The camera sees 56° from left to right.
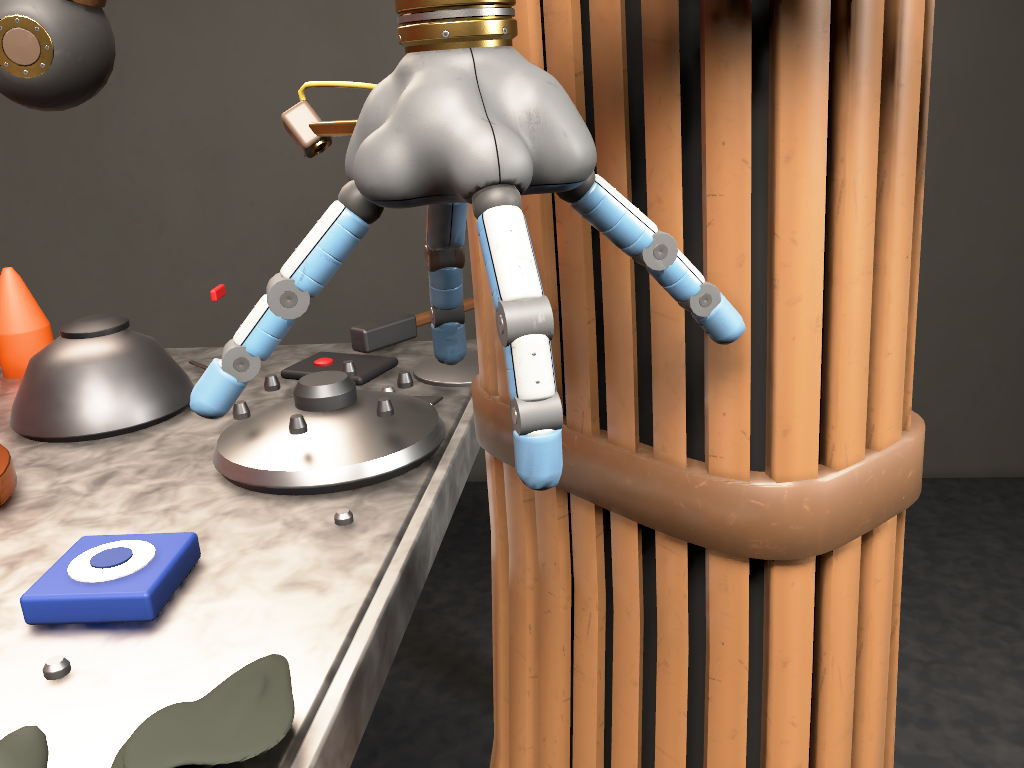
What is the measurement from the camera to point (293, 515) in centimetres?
120.9

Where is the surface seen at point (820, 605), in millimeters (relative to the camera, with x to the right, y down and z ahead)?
(215, 154, 669)

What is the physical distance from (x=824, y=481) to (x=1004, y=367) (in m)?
2.73

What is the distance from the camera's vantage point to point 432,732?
6.877 feet

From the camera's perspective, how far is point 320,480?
125.3 centimetres

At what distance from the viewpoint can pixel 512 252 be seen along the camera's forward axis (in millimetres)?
431

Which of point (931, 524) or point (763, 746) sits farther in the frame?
point (931, 524)

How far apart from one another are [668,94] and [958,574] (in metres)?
2.37

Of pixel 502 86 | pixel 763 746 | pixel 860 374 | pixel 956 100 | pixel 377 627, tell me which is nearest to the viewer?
pixel 502 86

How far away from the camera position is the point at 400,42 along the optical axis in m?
0.47

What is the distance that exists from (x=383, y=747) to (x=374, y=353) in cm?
85.8

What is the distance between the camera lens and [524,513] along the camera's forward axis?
2.676ft

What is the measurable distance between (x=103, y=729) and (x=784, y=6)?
773mm

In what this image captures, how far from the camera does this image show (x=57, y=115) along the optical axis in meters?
3.11

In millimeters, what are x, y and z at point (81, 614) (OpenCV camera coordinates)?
(-443, 237, 988)

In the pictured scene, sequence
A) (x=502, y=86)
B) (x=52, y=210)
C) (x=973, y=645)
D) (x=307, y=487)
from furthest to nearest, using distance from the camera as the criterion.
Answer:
(x=52, y=210) > (x=973, y=645) > (x=307, y=487) > (x=502, y=86)

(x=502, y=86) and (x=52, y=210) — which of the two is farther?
(x=52, y=210)

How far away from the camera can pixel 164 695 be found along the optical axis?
86.9 centimetres

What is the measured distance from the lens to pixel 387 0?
9.415 ft

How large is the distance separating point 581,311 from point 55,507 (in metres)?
0.91

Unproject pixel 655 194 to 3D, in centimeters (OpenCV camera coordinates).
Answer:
(9.1, -12.0, 60.8)

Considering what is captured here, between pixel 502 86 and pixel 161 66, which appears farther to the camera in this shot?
pixel 161 66

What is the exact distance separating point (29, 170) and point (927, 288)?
2.91 m
